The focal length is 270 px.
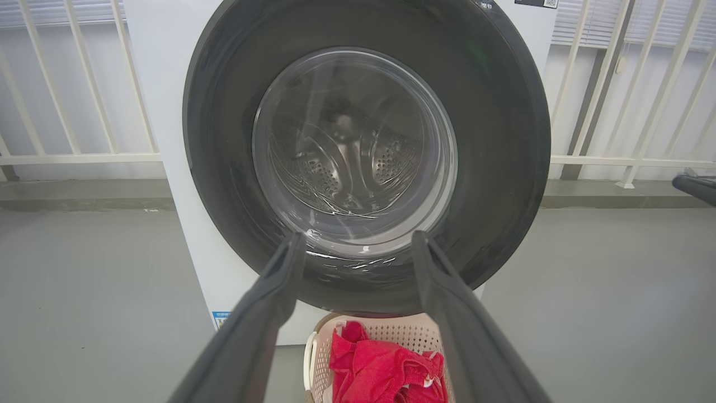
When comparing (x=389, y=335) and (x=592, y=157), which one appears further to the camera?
(x=592, y=157)

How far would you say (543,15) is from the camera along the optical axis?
35.3cm

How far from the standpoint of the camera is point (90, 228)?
3.188ft

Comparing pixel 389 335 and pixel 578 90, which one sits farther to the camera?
pixel 578 90

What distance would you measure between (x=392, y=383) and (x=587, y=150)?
1.589 metres

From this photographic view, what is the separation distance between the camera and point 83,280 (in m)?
0.745

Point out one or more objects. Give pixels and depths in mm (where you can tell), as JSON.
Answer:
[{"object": "white railing", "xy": [597, 95], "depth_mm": 1266}, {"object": "door glass", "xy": [358, 151]}]

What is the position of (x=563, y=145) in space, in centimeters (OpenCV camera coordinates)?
(106.5, -36.4, 138.9)

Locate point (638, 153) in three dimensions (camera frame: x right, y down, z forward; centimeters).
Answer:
(146.1, -32.5, 135.6)

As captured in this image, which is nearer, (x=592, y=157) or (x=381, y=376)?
(x=381, y=376)

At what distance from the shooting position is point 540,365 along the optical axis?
67.6cm

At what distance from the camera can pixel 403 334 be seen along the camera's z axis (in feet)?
2.066

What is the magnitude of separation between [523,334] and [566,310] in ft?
0.763

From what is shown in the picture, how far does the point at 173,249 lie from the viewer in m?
0.923

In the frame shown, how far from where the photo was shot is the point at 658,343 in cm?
76.7

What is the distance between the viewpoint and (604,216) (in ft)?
4.801

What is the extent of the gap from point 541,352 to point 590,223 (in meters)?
1.082

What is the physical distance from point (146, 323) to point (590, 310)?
130.7 centimetres
